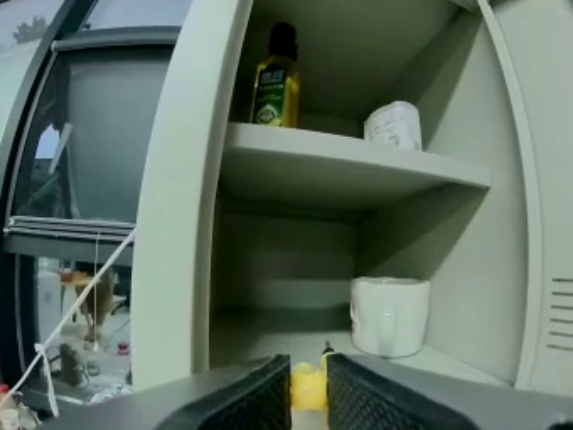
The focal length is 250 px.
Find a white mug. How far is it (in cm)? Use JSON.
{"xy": [391, 316], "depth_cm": 27.3}
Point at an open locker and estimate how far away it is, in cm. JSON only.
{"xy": [334, 167], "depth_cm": 22.5}
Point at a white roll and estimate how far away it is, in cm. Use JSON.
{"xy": [395, 123], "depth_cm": 26.7}
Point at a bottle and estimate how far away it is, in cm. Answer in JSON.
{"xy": [277, 81], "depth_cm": 27.1}
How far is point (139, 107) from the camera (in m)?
0.885
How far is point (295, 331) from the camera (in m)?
0.375
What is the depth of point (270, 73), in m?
0.274
